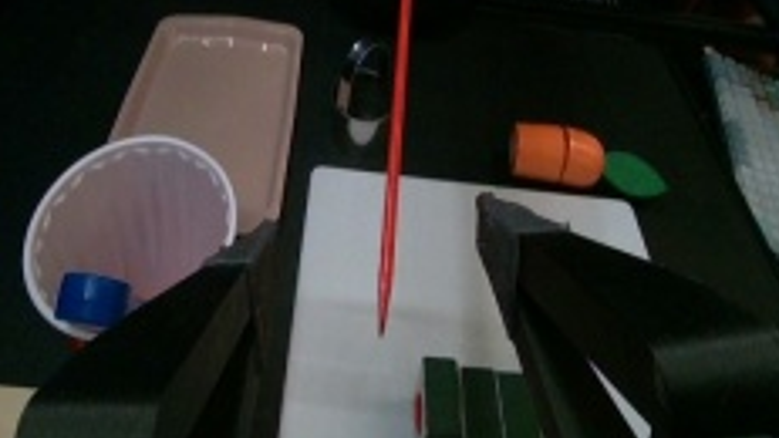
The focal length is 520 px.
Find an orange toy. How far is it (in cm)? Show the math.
Position in the image: (554, 153)
Edge pixels: (509, 150), (606, 161)
Apparent size = sqrt((606 - 509)^2 + (161 - 150)^2) = 98 px
Actual size: about 9.3 cm
Depth = focal length * actual size / apparent size = 520 * 9.3 / 98 = 49.3 cm
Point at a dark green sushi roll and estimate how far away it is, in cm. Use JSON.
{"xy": [487, 416], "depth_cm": 31.5}
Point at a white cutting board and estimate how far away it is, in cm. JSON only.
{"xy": [342, 254], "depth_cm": 42.9}
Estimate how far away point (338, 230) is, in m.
0.444
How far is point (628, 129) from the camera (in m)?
0.561
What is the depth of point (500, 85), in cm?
58.7
